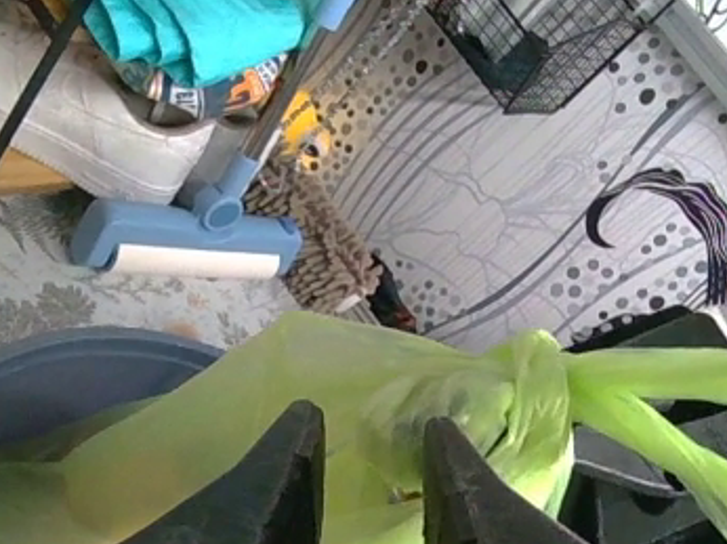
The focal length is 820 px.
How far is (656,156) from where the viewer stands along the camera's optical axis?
83.0cm

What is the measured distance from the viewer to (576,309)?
35.47 inches

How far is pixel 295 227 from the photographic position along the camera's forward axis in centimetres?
85.0

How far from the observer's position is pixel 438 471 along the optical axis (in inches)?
4.48

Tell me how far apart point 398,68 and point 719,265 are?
1.409 feet

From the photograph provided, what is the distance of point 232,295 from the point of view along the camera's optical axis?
833 mm

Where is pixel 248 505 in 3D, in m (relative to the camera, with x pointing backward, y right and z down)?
(-0.095, -0.014, 0.028)

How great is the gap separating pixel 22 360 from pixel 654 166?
27.22 inches

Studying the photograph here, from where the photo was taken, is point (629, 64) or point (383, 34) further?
point (383, 34)

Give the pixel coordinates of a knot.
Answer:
(528, 402)

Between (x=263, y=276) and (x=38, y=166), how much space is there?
0.799 feet

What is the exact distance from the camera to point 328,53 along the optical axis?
3.410 feet

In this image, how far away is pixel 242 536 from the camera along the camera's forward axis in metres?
0.085

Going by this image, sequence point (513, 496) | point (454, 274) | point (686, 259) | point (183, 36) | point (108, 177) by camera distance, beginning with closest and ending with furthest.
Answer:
point (513, 496)
point (183, 36)
point (108, 177)
point (686, 259)
point (454, 274)

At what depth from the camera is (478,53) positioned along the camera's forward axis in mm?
764

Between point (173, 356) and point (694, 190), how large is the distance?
2.055 ft

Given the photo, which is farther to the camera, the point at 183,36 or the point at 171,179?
the point at 171,179

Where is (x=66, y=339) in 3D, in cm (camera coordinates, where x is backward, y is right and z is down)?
(-31.8, -11.5, 2.6)
